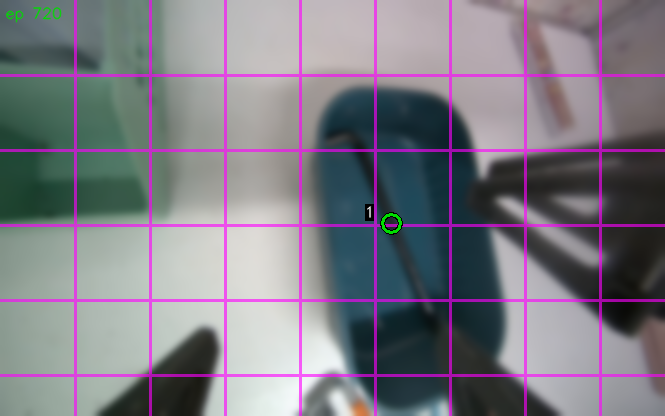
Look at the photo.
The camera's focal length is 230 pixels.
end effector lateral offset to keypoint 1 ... right: 7.0 centimetres
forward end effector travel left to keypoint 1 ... 15.9 centimetres
